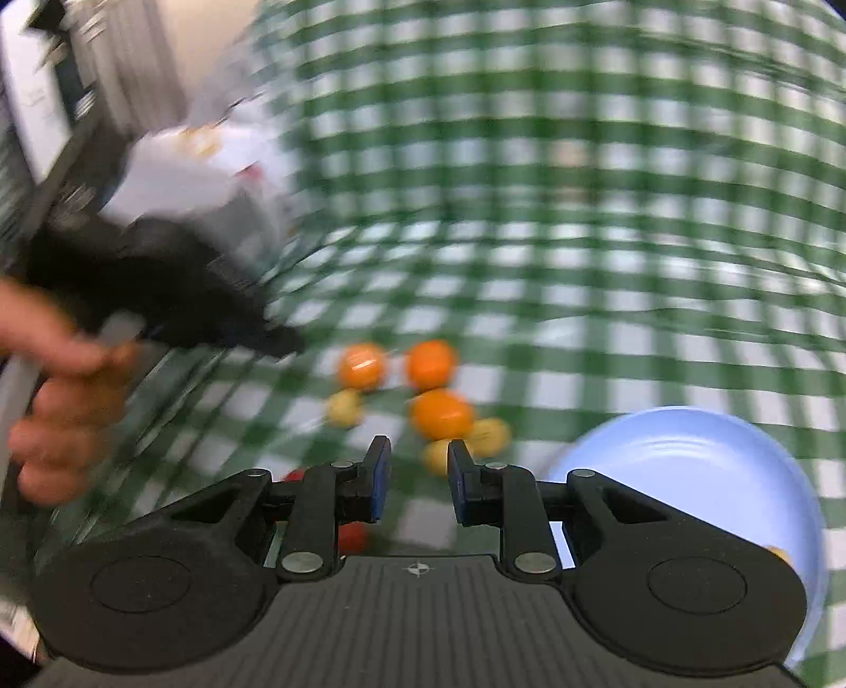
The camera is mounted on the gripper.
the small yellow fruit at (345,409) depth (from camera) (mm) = 279
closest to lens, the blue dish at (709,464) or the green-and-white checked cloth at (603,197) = blue dish
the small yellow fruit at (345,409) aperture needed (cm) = 3
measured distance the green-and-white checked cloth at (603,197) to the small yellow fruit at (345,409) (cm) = 38
